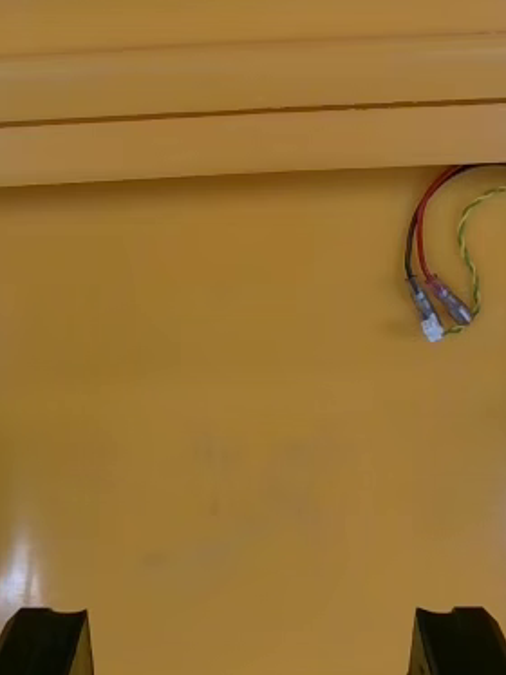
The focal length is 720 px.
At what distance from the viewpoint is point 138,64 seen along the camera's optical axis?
0.577 feet

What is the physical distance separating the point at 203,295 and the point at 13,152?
0.321 ft

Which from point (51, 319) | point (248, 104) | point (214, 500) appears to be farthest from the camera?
point (214, 500)

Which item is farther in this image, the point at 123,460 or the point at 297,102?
the point at 123,460

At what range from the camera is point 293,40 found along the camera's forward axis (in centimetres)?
23.3

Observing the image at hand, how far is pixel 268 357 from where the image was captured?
0.890 ft

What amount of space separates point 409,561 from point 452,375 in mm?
83

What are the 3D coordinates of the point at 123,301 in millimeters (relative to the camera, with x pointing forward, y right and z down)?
(263, -47, -14)

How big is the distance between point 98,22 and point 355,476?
194 mm

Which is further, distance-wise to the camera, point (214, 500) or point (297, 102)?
point (214, 500)

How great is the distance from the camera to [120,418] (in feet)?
0.912

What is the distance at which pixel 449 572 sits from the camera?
0.304 m

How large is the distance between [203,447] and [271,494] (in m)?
0.034

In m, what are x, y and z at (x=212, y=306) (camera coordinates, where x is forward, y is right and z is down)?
(0.264, -0.015, -0.012)

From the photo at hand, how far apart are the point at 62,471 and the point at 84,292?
0.074 m

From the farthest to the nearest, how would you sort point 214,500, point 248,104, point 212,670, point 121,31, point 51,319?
point 212,670, point 214,500, point 51,319, point 121,31, point 248,104

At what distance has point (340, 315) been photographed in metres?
0.267

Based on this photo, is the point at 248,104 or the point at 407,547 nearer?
the point at 248,104

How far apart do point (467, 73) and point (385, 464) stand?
16.0cm

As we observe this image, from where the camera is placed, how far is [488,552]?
30.2 centimetres

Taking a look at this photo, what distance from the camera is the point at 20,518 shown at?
29.1 centimetres

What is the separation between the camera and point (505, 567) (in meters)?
0.304

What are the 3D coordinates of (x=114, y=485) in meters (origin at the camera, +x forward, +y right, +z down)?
(0.287, -0.055, 0.058)
